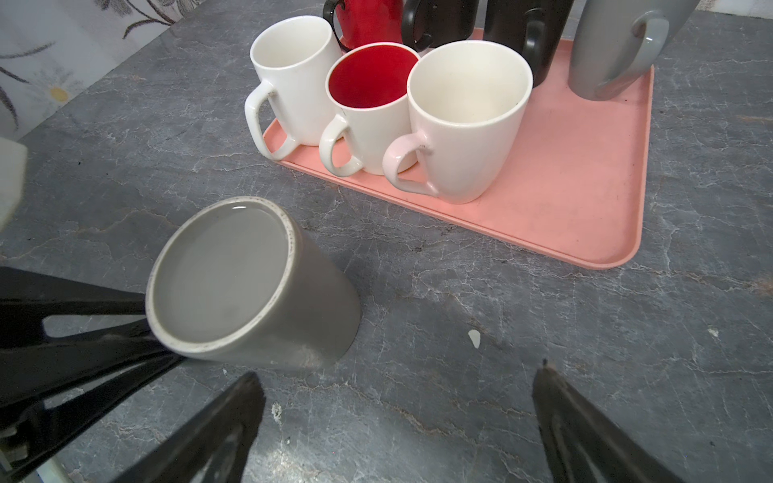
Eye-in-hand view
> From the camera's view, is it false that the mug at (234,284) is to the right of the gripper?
yes
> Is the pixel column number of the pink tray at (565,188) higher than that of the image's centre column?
yes
